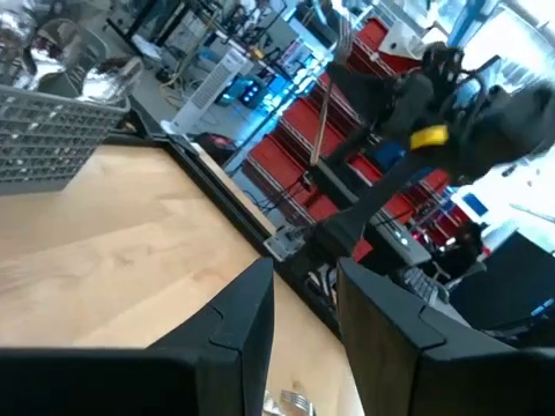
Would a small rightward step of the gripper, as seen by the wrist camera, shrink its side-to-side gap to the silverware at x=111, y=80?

no

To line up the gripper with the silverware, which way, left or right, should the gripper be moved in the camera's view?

left

